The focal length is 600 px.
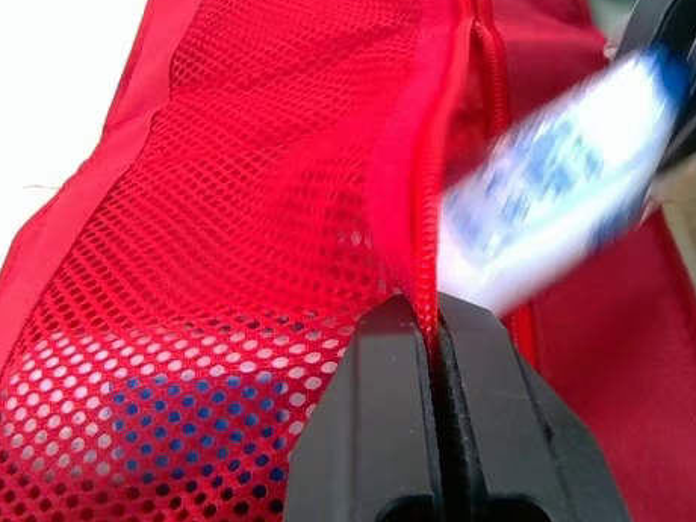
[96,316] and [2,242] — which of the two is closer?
[96,316]

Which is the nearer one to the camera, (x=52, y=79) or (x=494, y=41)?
(x=494, y=41)

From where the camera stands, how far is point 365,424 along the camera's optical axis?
6.2cm

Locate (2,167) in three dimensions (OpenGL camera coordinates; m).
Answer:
(-0.130, 0.035, -0.224)

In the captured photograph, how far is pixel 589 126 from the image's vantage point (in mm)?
120

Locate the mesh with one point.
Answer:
(179,407)

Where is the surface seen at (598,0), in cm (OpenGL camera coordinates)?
(9.1, 9.4, -20.9)

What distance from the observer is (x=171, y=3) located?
25.5 cm

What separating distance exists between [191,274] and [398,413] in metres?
0.085

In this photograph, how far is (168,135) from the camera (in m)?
0.186

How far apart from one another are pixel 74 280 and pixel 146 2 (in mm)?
185

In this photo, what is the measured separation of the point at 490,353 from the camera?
70 mm

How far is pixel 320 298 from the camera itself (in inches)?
4.47

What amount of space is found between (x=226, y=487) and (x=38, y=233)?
0.116 meters

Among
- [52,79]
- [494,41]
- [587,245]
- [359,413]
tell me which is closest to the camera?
[359,413]

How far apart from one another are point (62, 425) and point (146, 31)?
0.191 metres

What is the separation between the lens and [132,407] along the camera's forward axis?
115mm

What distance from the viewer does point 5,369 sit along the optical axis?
5.33 inches
